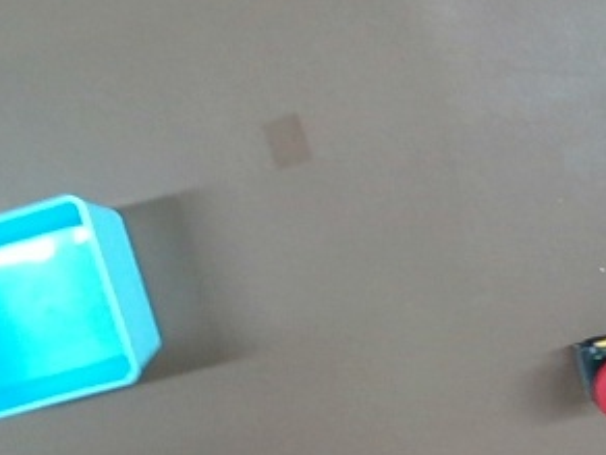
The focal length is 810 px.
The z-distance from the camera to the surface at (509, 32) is 19.4 in.
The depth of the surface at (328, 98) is 20.0 in.
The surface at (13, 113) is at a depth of 21.0 in.
